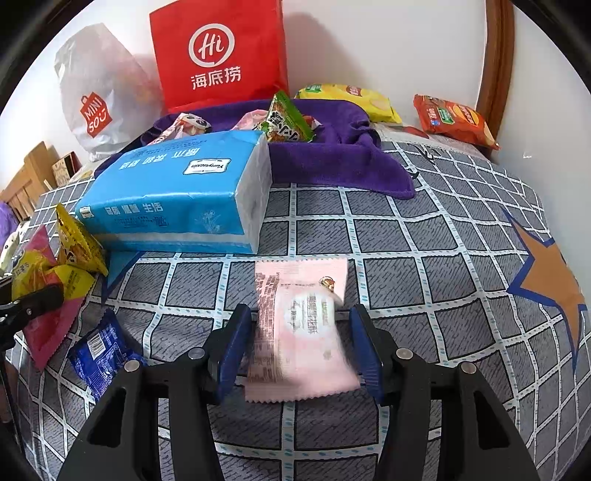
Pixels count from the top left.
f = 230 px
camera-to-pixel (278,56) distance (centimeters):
25.1
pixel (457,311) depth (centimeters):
11.5
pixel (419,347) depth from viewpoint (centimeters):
10.5
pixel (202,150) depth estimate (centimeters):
13.0
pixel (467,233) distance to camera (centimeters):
15.5
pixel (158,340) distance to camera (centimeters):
10.8
